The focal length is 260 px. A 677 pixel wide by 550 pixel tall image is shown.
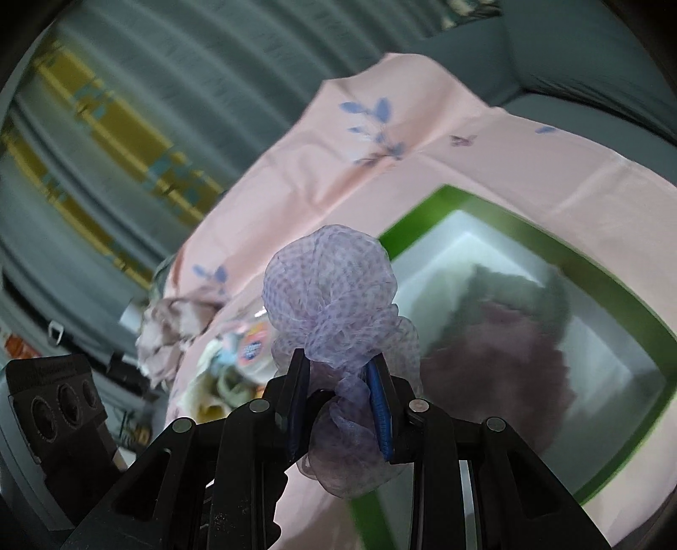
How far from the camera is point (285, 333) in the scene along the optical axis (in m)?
0.123

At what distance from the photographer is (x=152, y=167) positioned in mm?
800

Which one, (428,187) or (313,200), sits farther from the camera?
(313,200)

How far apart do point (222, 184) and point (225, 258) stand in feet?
1.681

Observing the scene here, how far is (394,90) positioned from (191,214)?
0.912 meters

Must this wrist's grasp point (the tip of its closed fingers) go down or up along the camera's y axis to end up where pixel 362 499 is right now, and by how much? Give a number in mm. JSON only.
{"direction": "down", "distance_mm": 89}

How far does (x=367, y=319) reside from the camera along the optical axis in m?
0.109

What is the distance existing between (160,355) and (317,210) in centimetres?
61.9

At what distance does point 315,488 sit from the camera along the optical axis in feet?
0.671

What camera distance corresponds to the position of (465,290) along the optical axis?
23.1 centimetres

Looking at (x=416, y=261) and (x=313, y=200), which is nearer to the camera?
(x=416, y=261)

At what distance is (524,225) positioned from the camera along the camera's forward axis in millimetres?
152

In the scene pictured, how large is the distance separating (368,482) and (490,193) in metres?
0.337

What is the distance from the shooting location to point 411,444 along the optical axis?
67mm

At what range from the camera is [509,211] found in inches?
6.38

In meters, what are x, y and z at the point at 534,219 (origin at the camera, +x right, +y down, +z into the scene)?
(0.215, -0.077, 0.217)

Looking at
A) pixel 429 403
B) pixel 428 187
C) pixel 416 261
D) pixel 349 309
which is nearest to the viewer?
pixel 429 403

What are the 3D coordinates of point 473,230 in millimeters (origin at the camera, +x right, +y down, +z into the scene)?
(149, -65, 253)

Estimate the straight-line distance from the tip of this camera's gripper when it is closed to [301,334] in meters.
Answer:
0.026

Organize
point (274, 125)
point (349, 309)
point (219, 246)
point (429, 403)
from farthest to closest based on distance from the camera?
point (274, 125) → point (219, 246) → point (349, 309) → point (429, 403)

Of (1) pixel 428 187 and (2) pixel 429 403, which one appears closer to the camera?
(2) pixel 429 403

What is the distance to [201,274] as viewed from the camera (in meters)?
0.676

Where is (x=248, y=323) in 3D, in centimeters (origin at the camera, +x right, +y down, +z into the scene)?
(-13.0, 5.0, 37.1)

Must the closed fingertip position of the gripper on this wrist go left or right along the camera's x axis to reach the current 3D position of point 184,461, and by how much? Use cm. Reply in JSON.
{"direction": "left", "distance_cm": 4.1}

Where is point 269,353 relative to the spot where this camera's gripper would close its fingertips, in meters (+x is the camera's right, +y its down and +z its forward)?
(-0.058, 0.017, 0.082)

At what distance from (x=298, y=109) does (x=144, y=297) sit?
1.228 metres

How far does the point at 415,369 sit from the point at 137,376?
5.246ft
